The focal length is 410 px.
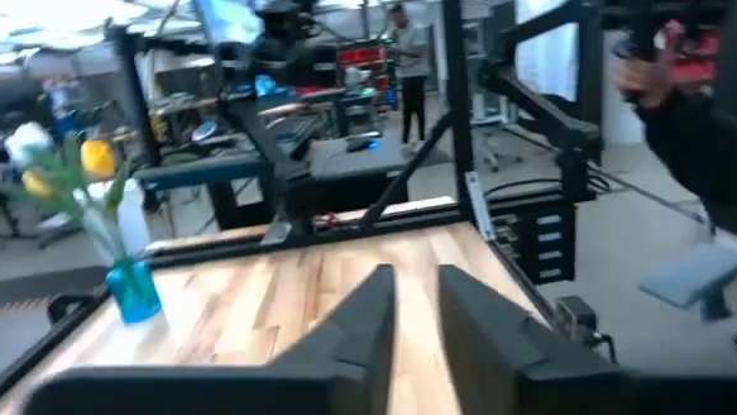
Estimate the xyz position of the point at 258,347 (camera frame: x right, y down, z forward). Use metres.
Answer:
(-0.150, 0.192, 0.564)

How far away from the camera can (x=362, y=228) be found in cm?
86.7

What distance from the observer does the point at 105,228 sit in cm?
64.4

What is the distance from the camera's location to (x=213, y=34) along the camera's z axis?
758 mm

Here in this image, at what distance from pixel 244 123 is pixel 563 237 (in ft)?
2.38

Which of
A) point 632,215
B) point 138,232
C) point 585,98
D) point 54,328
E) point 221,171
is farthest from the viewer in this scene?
point 585,98

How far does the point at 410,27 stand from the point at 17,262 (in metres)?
3.76

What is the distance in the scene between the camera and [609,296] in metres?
1.98

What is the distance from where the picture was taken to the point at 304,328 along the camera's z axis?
0.59 m

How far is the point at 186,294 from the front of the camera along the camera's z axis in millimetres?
739

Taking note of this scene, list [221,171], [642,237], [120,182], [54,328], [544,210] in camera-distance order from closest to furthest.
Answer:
[120,182]
[54,328]
[544,210]
[221,171]
[642,237]

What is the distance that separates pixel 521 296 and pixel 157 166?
1.07 meters

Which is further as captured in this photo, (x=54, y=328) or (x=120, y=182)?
(x=54, y=328)

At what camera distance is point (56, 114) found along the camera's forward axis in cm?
362.8

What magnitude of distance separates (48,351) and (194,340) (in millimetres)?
234

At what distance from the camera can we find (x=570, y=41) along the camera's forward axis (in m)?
3.58

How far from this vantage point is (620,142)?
3.77 m

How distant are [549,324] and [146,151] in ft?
3.81

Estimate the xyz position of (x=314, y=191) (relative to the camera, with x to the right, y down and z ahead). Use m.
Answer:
(-0.113, -0.033, 0.866)

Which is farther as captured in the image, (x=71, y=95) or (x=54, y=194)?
(x=71, y=95)

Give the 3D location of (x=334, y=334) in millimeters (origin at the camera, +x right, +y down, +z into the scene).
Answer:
(-6, 21, 68)

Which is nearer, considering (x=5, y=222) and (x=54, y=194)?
(x=54, y=194)

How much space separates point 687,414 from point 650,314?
2228 mm
